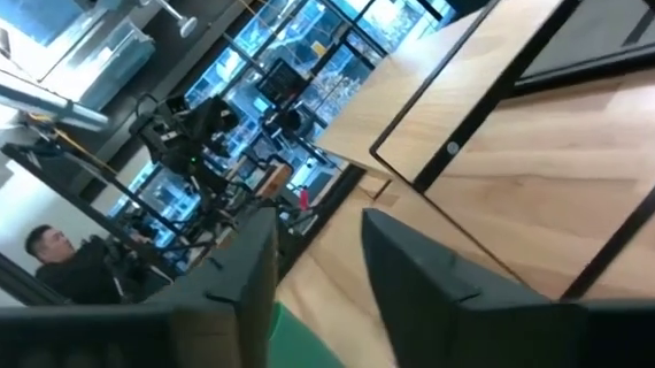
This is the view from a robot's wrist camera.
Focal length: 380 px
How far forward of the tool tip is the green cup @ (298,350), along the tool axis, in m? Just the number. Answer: 0.19
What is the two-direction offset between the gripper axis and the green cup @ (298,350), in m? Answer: 0.01 to the left and 0.26 down
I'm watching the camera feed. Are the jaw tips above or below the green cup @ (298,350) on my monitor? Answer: above
